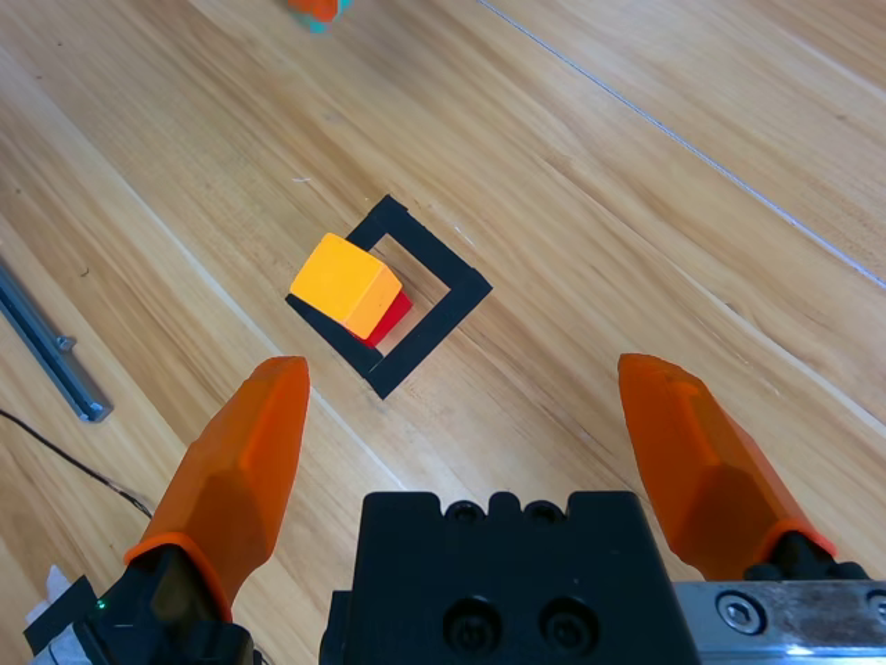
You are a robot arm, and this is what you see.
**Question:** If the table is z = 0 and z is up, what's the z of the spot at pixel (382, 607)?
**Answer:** 270 millimetres

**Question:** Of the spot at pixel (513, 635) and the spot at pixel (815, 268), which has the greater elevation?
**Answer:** The spot at pixel (513, 635)

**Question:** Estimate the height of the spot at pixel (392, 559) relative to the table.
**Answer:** 265 millimetres

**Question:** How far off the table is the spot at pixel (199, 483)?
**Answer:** 253 millimetres

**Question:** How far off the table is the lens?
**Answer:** 340 millimetres

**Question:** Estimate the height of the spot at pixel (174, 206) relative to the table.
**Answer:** 0 millimetres

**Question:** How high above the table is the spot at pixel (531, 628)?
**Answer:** 269 millimetres

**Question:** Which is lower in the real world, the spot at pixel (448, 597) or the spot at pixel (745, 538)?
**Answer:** The spot at pixel (745, 538)

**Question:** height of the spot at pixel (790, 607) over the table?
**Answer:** 255 millimetres

